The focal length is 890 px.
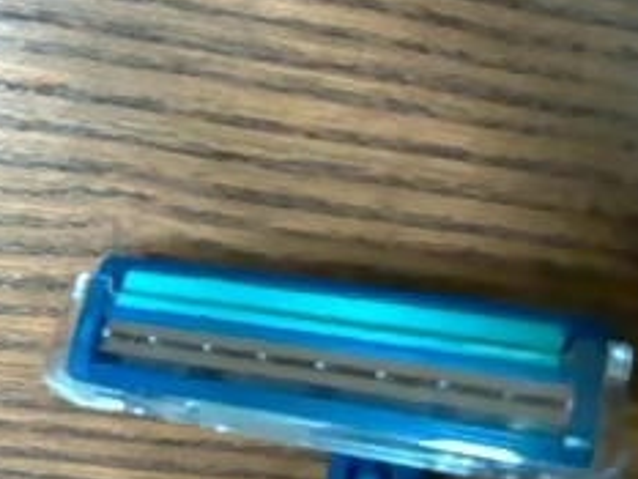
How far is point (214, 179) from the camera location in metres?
0.078

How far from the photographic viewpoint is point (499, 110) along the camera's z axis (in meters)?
0.076

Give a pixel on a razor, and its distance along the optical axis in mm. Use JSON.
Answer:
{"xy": [349, 376], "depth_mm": 74}

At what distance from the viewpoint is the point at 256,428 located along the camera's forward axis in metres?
0.075

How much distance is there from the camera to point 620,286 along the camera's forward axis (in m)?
0.081

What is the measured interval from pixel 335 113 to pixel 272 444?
0.111ft

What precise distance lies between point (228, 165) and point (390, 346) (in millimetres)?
21

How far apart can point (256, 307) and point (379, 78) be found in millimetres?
22

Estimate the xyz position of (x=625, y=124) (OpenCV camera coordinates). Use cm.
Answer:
(2.7, -1.0, 7.6)

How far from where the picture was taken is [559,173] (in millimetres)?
78

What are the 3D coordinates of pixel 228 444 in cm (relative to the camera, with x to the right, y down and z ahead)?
(-0.9, 2.0, 8.8)

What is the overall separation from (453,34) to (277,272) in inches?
0.98

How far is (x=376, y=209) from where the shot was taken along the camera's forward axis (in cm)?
7.9

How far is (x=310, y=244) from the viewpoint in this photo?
80 millimetres

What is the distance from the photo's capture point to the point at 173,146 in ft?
0.251
